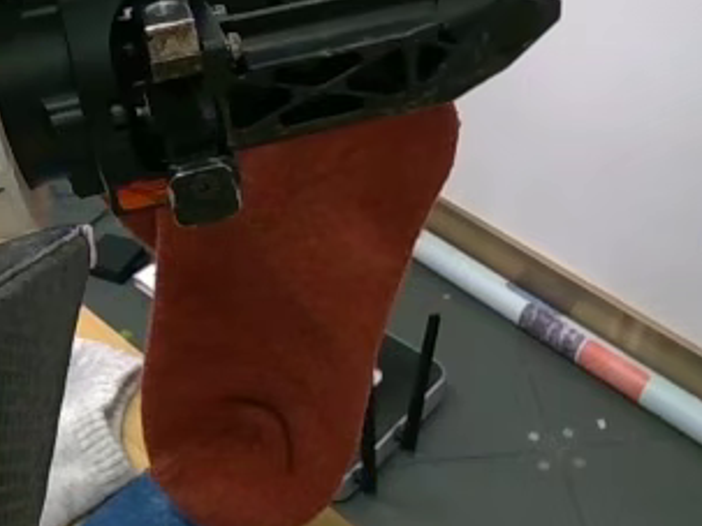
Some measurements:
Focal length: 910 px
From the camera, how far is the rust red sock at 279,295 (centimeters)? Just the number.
28.4
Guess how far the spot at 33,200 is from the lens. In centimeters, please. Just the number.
17.2
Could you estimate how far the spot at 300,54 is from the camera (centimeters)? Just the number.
16.2
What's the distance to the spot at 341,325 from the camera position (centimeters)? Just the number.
29.3
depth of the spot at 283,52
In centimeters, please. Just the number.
16.2
